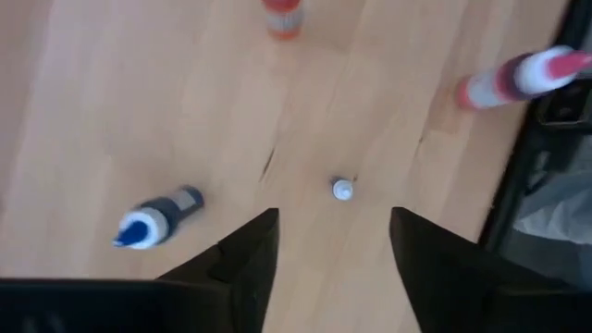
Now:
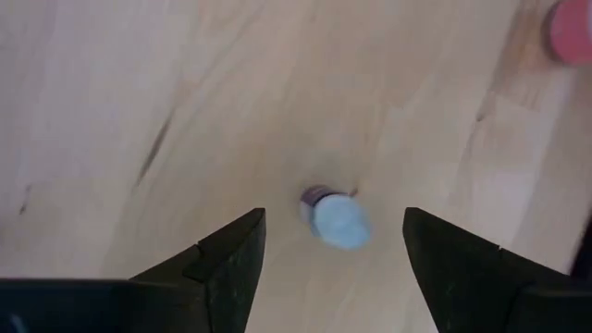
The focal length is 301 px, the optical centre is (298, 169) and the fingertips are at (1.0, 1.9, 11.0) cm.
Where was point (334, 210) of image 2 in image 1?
[339, 186]
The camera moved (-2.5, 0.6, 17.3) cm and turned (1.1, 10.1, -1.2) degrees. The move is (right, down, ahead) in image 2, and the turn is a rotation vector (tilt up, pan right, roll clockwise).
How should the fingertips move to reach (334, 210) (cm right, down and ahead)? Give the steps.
In image 1: (339, 186)
Lens distortion: small
Without the rotation = (339, 186) rotated by (-1.1, -10.1, 1.2) degrees = (285, 192)
Disparity in x = 285 - 334 = -49 px
Pixels from centre = 285 - 298 = -13 px
Depth = (focal length * move right - pixels from centre * move ahead) / disparity = (301 * (-2.5) - (-13) * 17.3) / (-49) = (-752.5 - (-224.9)) / (-49) = -527.6 / (-49) = 10.8 cm
Right of the camera = (x - centre x) * depth / focal length = (334 - 298) * 10.8 / 301 = 1.3 cm
Down from the camera = (y - centre y) * depth / focal length = (210 - 169) * 10.8 / 301 = 1.5 cm
Offset = (right, down, depth) - fingertips = (1.3, 1.5, 10.8) - (1.0, 1.9, 11.0) = (0.3, -0.4, -0.2) cm
Between the fingers? yes
